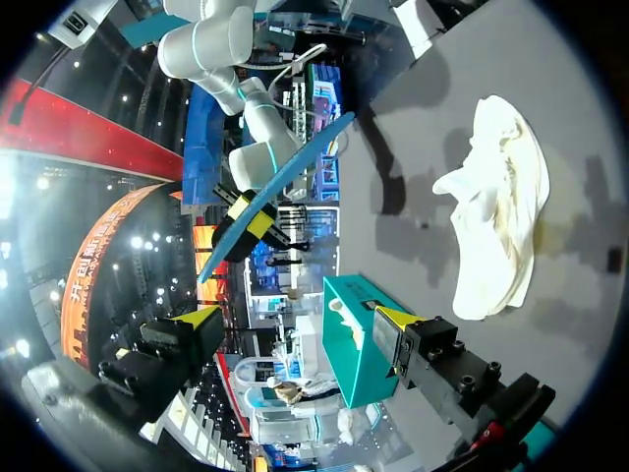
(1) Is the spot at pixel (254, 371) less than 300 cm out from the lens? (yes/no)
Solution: no
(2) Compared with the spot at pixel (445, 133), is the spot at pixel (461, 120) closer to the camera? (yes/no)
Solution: yes
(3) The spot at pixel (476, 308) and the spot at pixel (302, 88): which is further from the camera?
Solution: spot at pixel (302, 88)
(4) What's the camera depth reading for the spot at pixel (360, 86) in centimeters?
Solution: 200.9
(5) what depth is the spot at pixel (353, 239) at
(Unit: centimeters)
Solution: 83.6
